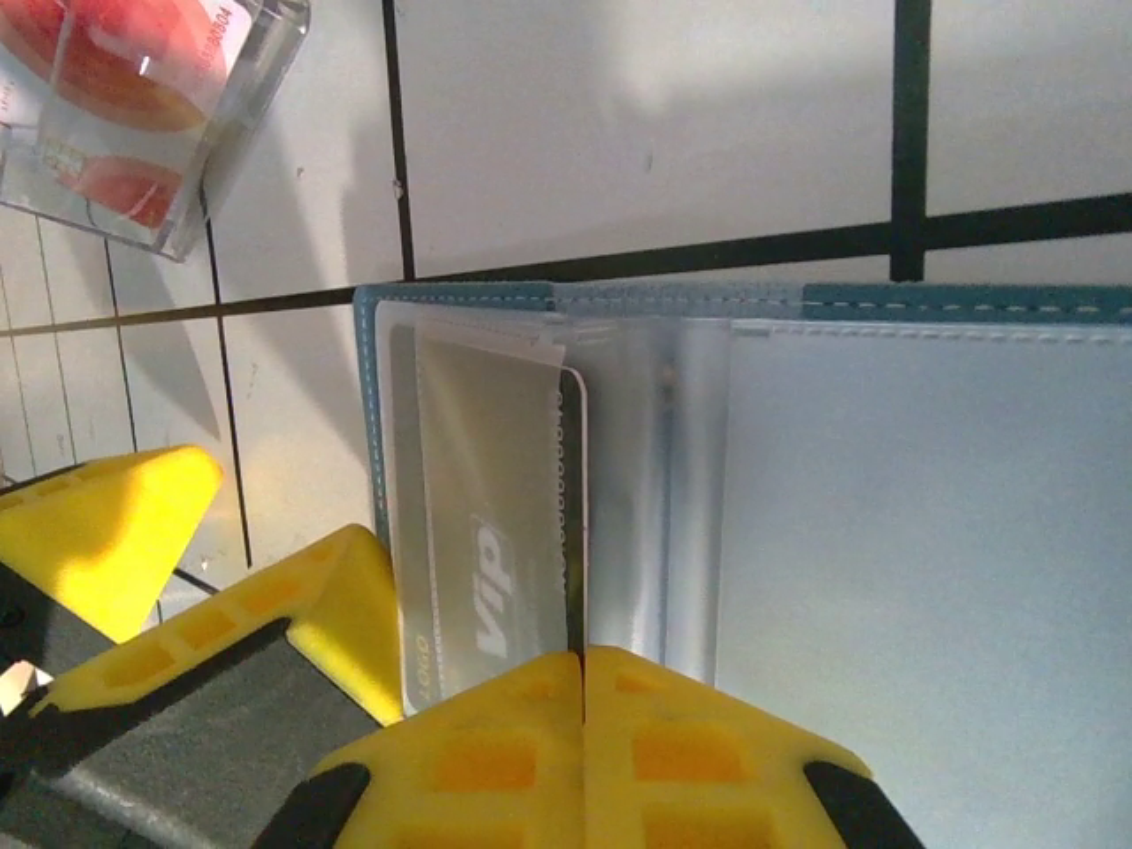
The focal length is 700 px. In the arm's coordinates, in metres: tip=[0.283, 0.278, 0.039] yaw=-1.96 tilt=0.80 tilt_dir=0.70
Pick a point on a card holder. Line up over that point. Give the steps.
Card holder: pixel (858, 522)
Spot straight below the gripper: (653, 649)
Gap right in the image: about 0.028 m
Gap up in the image: about 0.022 m
Image right, in the arm's axes = (cos(yaw), sin(yaw)) = (cos(-1.96), sin(-1.96)) = (-0.379, -0.925)
Image up, in the arm's axes = (-sin(yaw), cos(yaw)) = (0.925, -0.379)
Move = gap right * image right + gap up * image up = 0.028 * (-0.379, -0.925) + 0.022 * (0.925, -0.379) = (0.010, -0.034) m
New position = tip + move = (0.283, 0.278) + (0.010, -0.034) = (0.293, 0.244) m
Distance to move = sqrt(0.010^2 + (-0.034)^2) = 0.035 m
Lined up to begin with (within 0.02 m)? 0.035 >= 0.02, so no
